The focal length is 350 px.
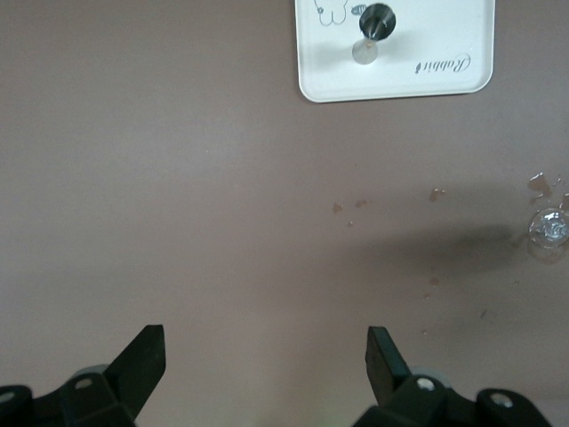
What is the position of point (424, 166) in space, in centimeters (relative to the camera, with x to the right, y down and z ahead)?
(23.2, -8.5, 58.1)

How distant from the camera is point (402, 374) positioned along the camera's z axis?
115 millimetres

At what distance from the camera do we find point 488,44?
544 mm

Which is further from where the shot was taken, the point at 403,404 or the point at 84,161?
the point at 84,161

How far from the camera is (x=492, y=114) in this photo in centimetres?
56.1

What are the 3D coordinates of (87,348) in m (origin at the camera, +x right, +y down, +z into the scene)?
(-0.390, 0.256, 0.667)

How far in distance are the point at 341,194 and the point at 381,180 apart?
0.236ft

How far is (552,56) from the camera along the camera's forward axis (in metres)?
0.543

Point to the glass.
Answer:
(548,229)

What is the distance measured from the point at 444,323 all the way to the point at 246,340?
364mm

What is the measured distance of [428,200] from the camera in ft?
1.933

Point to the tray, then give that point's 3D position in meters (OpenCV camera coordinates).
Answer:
[444, 53], at (0.254, -0.263, 0.550)

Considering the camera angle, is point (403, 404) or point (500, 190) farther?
point (500, 190)

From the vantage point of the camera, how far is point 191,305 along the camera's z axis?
2.106 ft

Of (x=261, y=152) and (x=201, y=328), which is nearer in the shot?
(x=261, y=152)

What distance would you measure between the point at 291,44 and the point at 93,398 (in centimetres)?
57.5

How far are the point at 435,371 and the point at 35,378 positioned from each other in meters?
0.781

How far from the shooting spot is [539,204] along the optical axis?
57.9 centimetres

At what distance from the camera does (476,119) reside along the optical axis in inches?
22.21
